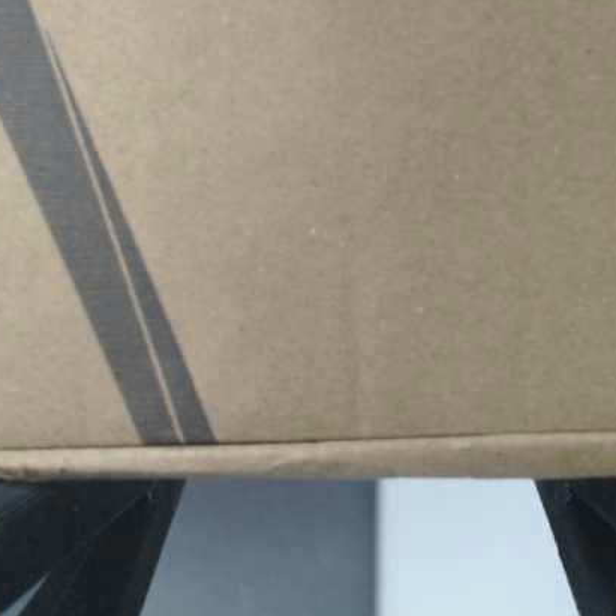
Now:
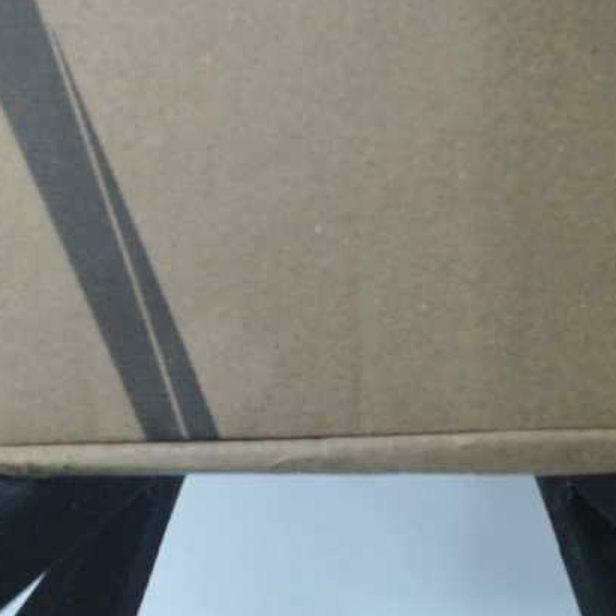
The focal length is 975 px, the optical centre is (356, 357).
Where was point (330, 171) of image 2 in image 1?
moved
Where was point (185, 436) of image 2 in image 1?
moved
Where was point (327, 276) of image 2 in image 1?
moved
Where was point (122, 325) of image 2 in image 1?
moved
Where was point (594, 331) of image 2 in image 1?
moved
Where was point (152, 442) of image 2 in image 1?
moved
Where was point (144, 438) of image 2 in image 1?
moved
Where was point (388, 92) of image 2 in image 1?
moved
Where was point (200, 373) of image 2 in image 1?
moved
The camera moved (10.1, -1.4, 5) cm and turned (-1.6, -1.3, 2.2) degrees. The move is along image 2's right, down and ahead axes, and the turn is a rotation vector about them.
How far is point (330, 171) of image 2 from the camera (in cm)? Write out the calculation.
In image 1: it moved, so can't triangulate
Depth by eye ≈ 8.4 cm
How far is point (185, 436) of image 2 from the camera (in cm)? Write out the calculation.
In image 1: it moved, so can't triangulate
Depth by eye ≈ 9.6 cm
